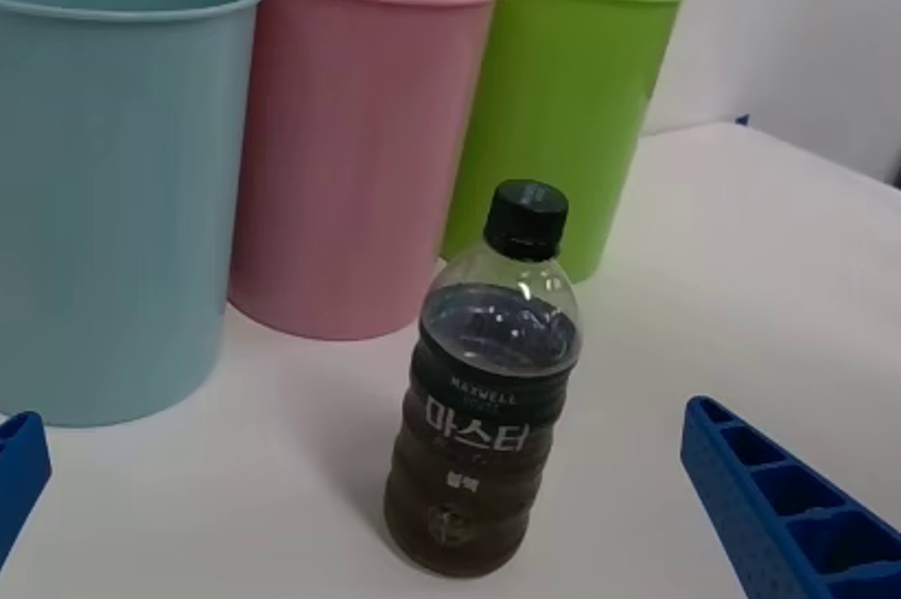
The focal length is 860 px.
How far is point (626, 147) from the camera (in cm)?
60.7
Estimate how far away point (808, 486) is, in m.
0.127
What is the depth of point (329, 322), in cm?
53.8
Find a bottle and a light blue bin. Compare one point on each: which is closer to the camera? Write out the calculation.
Bottle: pixel (484, 407), depth ≈ 34.6 cm
Light blue bin: pixel (82, 169), depth ≈ 38.4 cm
Comparison: 34.6 < 38.4
Closer: bottle
